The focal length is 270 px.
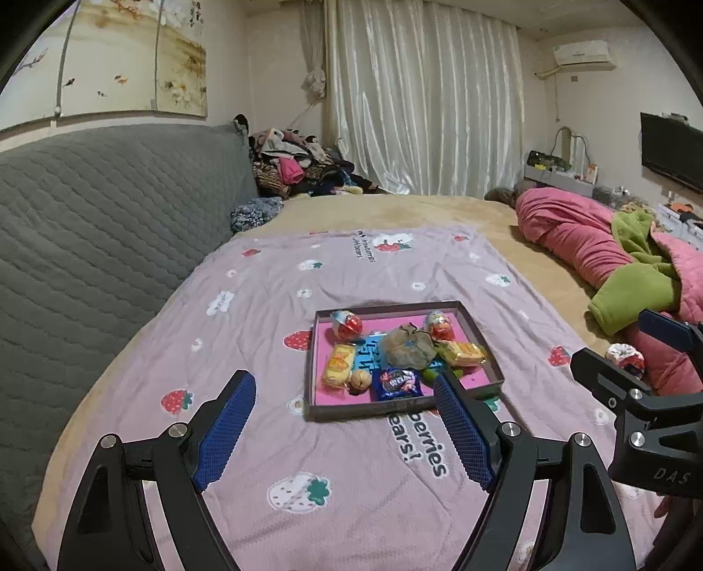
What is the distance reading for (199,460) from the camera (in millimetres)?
61

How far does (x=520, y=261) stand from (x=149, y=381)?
105.4 cm

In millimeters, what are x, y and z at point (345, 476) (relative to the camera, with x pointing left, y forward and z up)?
(2, 287, -219)

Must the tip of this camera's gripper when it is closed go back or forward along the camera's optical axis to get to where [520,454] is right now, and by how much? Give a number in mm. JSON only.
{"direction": "back", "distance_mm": 71}

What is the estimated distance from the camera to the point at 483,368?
0.417 meters

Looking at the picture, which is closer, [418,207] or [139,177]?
[139,177]

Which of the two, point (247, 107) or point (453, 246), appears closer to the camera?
point (453, 246)

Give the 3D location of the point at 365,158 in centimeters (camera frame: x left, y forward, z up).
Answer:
(-16.7, 228.2, 133.0)

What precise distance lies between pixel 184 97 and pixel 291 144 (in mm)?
927

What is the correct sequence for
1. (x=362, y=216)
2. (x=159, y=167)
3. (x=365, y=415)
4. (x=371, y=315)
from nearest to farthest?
(x=365, y=415)
(x=371, y=315)
(x=159, y=167)
(x=362, y=216)

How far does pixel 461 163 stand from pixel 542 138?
1.290m

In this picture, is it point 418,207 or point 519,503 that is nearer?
point 519,503

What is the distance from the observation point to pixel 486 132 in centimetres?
220.8

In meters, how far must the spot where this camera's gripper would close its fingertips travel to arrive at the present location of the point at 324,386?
0.308

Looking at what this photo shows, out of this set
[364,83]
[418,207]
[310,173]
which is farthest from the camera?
[364,83]

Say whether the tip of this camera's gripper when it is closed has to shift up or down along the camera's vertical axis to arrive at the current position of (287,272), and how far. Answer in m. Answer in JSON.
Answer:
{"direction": "up", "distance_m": 0.114}

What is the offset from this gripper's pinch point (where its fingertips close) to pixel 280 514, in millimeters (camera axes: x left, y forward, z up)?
(78, 107, -215)

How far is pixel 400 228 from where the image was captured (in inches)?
39.39

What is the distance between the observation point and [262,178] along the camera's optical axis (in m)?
1.597

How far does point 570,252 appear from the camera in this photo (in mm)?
680

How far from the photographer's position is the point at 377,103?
2022 millimetres

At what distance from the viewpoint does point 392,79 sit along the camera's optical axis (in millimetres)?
1893

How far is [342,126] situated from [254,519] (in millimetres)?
2721

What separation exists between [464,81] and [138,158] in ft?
9.499

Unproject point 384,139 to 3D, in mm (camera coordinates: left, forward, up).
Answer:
(-343, 2200, 1503)

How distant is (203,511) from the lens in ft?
0.146

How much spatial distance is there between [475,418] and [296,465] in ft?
0.987
